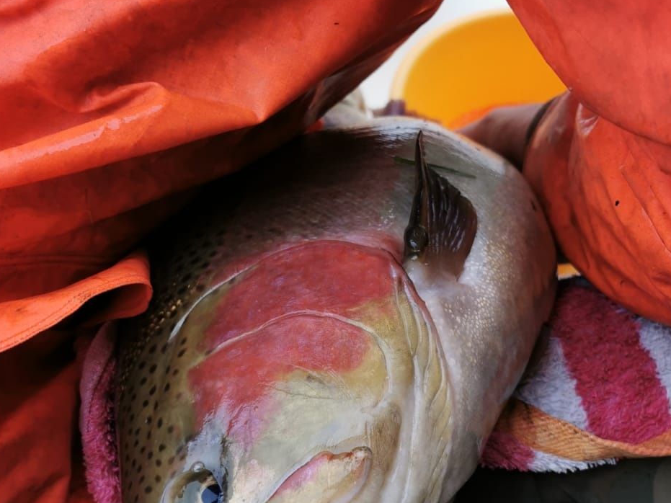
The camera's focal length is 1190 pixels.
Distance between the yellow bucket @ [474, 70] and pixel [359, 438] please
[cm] 58.5 cm
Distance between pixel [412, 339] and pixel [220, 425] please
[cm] 8.5 cm
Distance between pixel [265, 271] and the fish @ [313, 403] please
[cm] 7.8 cm
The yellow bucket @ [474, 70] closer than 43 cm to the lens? No
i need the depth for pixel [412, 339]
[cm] 48.8 cm
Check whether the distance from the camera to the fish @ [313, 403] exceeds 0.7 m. No
